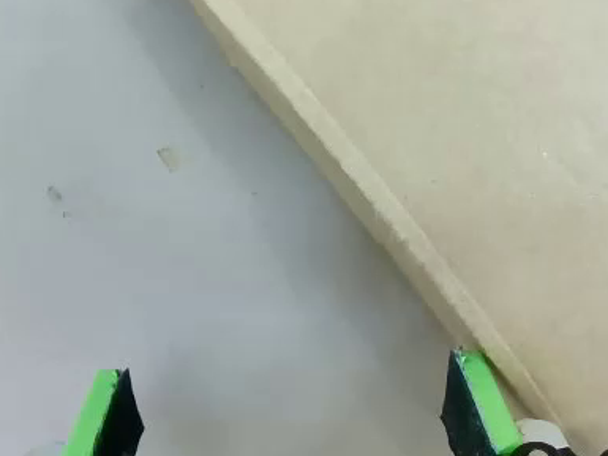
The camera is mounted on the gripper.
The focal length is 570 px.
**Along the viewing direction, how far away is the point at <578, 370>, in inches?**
~5.0 inches

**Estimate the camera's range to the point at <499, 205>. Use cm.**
~13.1 centimetres

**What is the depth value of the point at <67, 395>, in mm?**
~248 millimetres

